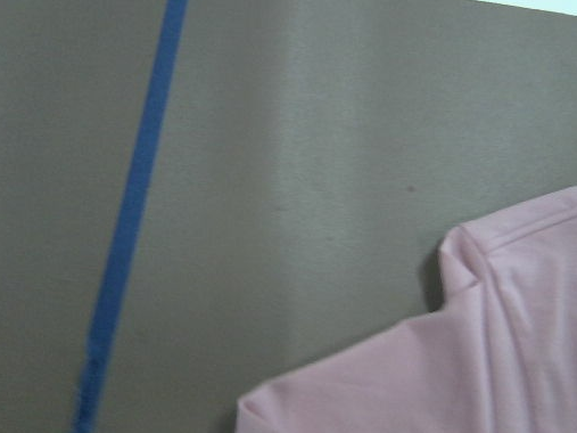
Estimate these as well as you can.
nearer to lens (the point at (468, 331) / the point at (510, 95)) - the point at (468, 331)
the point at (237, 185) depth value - 9.2 inches
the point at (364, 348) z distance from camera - 8.4 inches
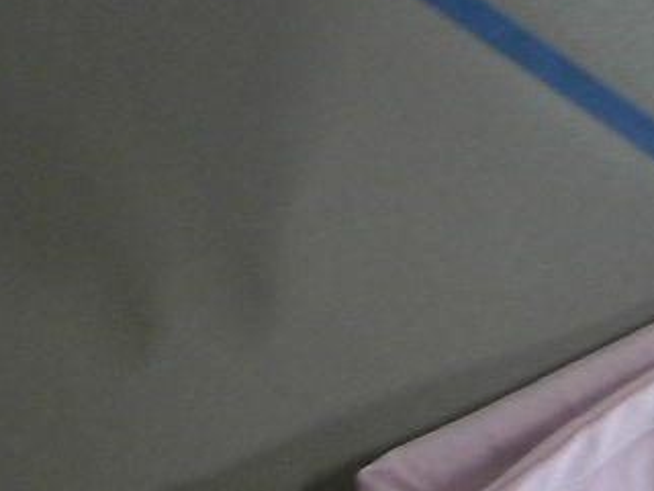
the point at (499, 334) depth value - 9.8 inches
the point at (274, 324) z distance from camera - 9.2 inches
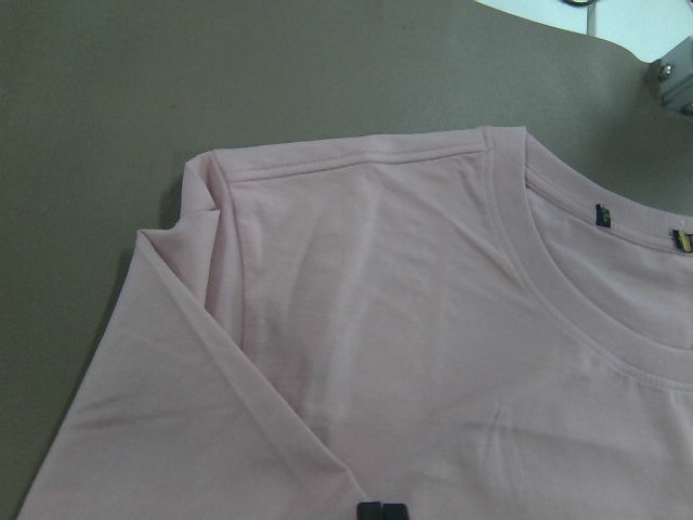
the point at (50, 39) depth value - 8.3 inches
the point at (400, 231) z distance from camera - 9.0 inches
